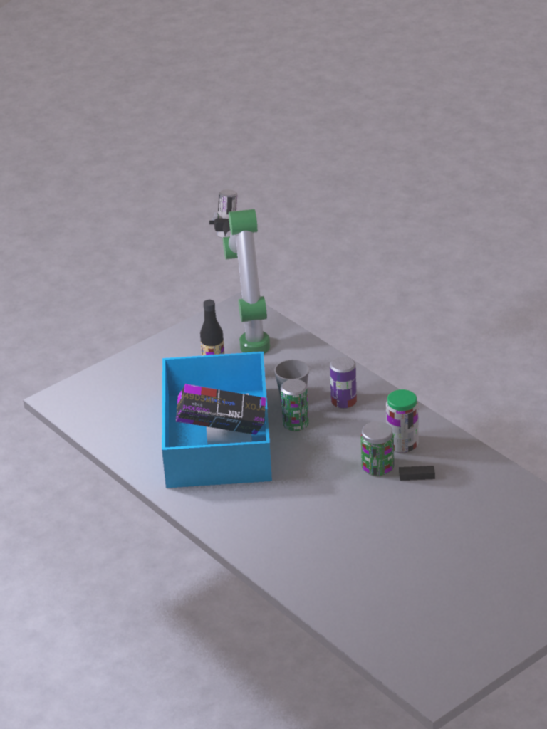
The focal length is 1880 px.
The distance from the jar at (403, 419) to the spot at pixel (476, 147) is 303 centimetres.
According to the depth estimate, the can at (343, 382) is 476 centimetres from the camera.
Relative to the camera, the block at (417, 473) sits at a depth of 456 centimetres.
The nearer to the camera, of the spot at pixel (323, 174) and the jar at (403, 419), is the jar at (403, 419).
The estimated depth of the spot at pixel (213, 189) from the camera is 724 centimetres.
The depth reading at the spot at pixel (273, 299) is 661 centimetres.
